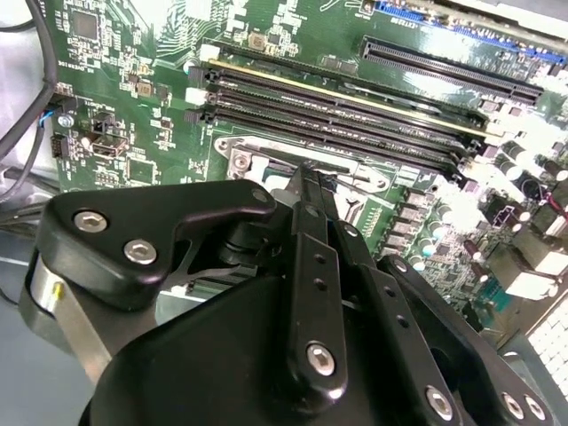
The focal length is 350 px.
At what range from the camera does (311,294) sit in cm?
7.7

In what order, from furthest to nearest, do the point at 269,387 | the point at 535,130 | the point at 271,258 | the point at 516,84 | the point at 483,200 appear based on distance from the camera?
the point at 483,200
the point at 535,130
the point at 516,84
the point at 271,258
the point at 269,387

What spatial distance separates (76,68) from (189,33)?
6.3 centimetres

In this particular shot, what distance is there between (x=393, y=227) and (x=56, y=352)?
0.697 ft

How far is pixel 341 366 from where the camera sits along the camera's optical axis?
6.3 cm

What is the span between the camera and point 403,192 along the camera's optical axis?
0.21m

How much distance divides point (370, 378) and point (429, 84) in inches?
5.99

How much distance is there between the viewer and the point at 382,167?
7.91 inches

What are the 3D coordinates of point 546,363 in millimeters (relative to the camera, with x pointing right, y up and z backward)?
(154, -89, -203)

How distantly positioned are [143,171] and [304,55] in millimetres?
114

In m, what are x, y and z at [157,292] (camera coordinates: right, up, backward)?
(-0.026, -0.017, -0.073)

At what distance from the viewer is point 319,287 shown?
84mm

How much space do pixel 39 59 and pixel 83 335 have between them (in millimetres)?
180

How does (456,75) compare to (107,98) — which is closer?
(456,75)

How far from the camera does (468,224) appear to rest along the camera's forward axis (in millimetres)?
220

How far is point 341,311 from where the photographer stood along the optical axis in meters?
0.08

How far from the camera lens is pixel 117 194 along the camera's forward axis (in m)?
0.08

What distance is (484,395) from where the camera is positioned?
0.258 feet

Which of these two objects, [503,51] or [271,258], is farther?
[503,51]

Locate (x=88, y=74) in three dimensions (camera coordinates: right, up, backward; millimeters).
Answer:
(-100, 71, -180)

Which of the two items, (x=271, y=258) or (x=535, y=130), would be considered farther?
(x=535, y=130)

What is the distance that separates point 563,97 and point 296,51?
13.7 cm

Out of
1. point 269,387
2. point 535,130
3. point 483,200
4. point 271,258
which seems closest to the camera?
point 269,387
